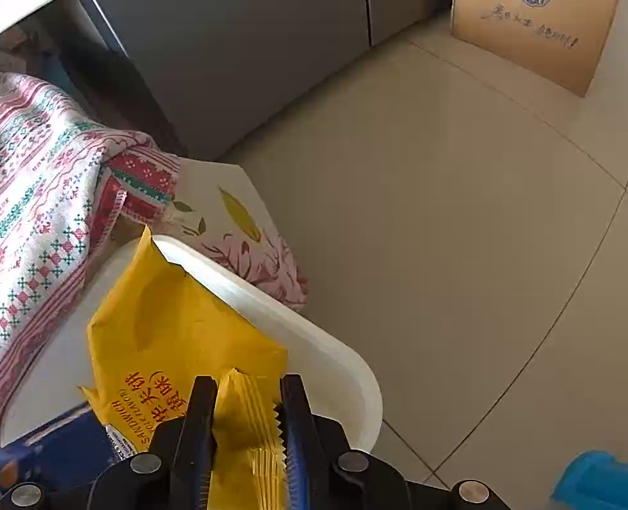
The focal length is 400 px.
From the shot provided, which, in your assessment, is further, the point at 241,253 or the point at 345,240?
the point at 345,240

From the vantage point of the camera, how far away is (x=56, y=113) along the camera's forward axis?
0.28 meters

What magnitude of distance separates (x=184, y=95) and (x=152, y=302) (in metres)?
0.42

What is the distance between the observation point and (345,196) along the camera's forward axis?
590mm

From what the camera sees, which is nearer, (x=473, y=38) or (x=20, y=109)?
(x=20, y=109)

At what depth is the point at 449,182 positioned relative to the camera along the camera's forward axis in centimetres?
58.9

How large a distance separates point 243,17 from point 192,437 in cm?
51.7

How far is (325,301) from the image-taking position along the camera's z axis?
1.709 ft

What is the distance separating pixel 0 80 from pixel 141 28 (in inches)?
8.85

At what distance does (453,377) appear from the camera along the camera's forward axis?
0.46 metres

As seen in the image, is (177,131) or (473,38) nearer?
(177,131)

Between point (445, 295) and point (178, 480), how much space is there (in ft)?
1.61

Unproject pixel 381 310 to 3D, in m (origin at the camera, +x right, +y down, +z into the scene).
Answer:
(0.089, 0.071, 0.510)

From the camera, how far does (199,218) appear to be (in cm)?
30.9

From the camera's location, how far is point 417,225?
56.1 cm

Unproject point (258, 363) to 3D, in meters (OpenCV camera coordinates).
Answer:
(-0.019, 0.038, 0.133)

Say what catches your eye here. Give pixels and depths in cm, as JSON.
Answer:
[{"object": "yellow snack wrapper", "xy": [181, 337], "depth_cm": 12.4}, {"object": "white bin", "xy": [336, 349], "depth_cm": 22.6}]

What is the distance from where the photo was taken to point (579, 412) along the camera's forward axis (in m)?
0.42
